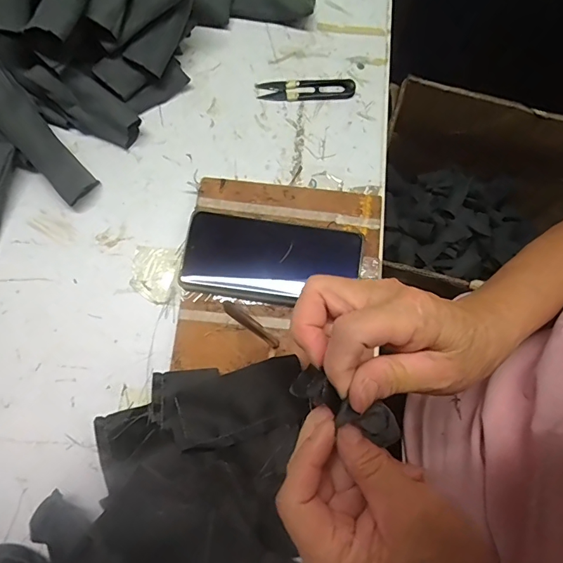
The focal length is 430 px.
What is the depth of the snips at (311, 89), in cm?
45.0
